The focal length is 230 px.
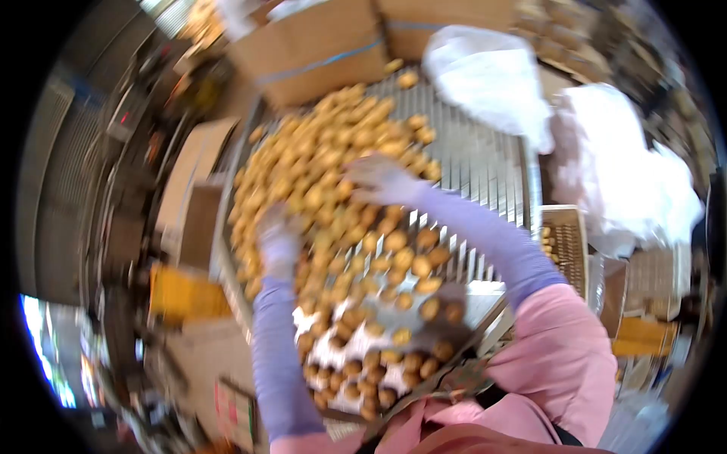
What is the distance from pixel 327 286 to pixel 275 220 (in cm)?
25.2

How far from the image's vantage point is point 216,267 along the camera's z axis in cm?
67.4

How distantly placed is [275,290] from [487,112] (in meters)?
0.755

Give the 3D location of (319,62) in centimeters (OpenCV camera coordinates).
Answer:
(-15.4, -49.1, 55.5)

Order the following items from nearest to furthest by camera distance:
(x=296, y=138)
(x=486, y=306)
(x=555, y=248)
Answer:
(x=486, y=306)
(x=296, y=138)
(x=555, y=248)

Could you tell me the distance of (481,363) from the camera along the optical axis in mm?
281

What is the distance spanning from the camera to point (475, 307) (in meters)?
0.549

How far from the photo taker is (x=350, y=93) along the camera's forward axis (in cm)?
69.0

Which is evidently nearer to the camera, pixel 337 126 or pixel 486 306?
pixel 486 306

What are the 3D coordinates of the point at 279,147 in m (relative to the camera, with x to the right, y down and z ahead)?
(-0.271, -0.237, 0.623)

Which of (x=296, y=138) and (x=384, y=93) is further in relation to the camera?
(x=384, y=93)

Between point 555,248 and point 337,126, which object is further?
point 555,248

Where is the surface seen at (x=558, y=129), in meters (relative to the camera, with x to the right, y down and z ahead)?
(1.029, -0.539, 0.882)

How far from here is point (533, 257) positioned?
27.4 centimetres

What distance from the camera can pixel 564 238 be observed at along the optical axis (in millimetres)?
808

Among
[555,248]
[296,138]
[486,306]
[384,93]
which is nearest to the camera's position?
[486,306]

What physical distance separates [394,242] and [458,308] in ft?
0.810

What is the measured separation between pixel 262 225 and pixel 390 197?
28.9 cm

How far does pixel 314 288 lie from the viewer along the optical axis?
23.18 inches

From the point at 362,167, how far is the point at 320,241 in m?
0.222

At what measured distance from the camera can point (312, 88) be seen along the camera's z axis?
696 mm

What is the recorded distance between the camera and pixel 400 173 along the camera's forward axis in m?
0.443

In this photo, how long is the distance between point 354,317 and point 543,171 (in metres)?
1.236
